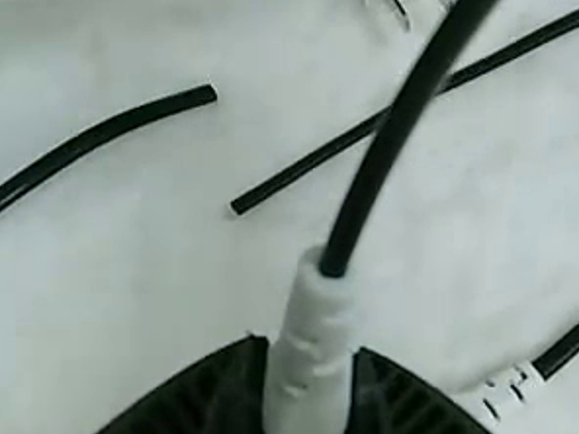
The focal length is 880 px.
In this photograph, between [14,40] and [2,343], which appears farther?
[14,40]

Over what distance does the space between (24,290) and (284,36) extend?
103 mm

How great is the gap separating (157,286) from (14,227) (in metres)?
0.045

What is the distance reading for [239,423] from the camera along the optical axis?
12.2cm

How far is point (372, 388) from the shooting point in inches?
4.87

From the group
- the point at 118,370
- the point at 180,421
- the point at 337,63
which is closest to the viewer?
the point at 180,421

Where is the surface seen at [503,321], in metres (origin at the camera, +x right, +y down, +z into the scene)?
(0.051, 0.025, 0.206)

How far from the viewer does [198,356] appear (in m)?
0.213

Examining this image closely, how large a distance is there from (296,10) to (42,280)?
10.8 centimetres

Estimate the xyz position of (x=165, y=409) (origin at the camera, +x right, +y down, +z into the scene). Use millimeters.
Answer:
(-16, 26, 117)

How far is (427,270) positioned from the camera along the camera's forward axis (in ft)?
0.707

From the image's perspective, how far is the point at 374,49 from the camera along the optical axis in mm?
254

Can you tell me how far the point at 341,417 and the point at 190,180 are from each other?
129mm

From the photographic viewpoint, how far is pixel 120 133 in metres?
0.251

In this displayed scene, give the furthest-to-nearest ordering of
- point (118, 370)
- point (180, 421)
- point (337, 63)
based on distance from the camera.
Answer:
1. point (337, 63)
2. point (118, 370)
3. point (180, 421)

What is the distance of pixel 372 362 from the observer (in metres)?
0.130

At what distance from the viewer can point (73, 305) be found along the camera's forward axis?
226 millimetres

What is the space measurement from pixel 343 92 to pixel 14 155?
94 millimetres

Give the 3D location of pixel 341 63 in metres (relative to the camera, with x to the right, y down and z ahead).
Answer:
(0.015, -0.044, 0.254)

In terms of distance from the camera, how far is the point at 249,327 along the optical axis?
0.215 meters

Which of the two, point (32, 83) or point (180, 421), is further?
point (32, 83)

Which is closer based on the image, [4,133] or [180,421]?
[180,421]

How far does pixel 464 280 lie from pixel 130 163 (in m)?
0.098
